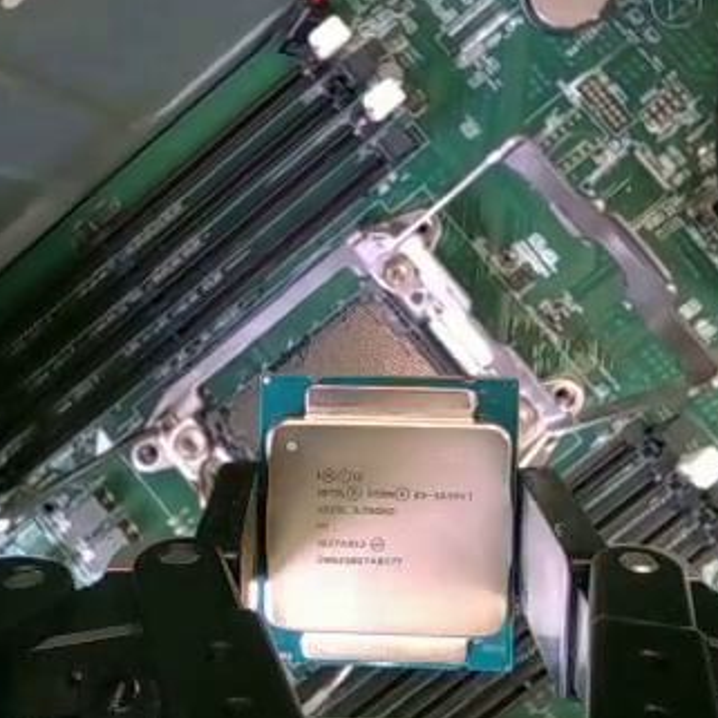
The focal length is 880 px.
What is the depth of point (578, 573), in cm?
10.9
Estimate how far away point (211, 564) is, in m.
0.101
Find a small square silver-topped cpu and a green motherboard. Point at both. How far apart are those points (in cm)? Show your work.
Small square silver-topped cpu: at (390, 490), depth ~ 13.7 cm
Green motherboard: at (549, 171), depth ~ 17.3 cm
Offset across the image ~ 6.3 cm
Depth offset = 17.3 - 13.7 = 3.6 cm
Distance = sqrt(offset across the image**2 + depth offset**2) = sqrt(6.3**2 + 3.6**2) = 7.3 cm
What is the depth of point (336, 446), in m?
0.138
